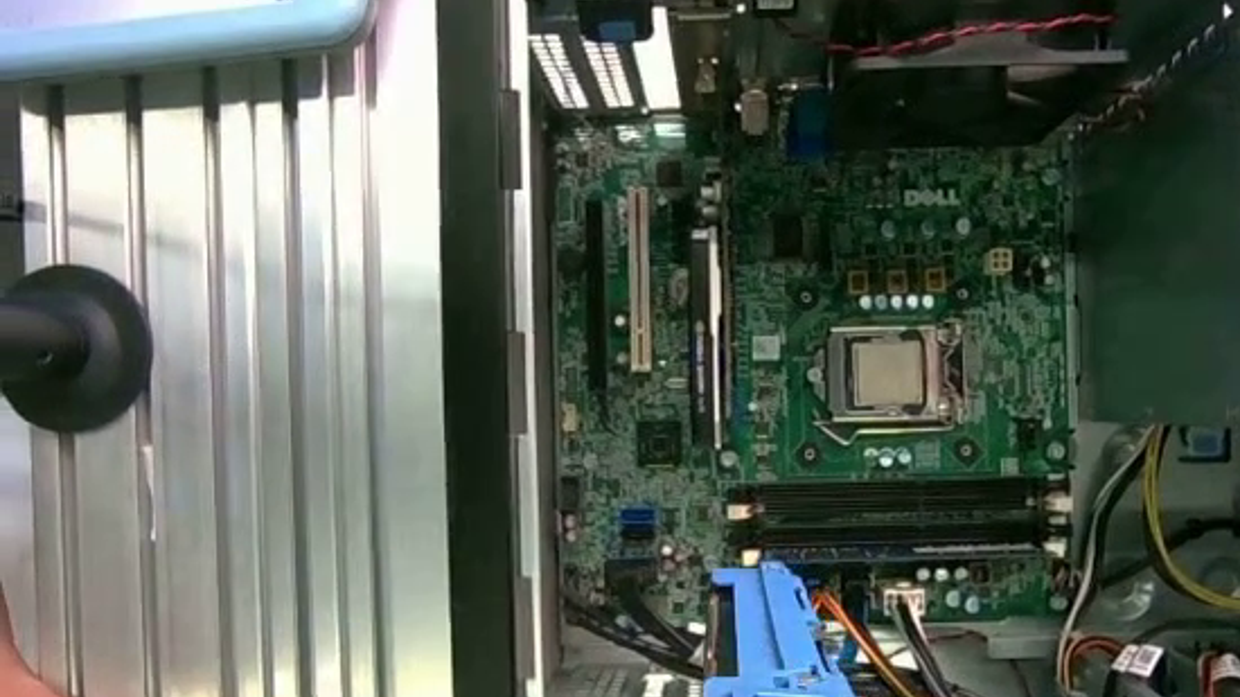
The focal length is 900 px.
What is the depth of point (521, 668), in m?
0.28
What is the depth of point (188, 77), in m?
0.44
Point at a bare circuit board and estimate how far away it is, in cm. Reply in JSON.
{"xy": [815, 350], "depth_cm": 42.4}
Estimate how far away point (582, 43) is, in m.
0.34
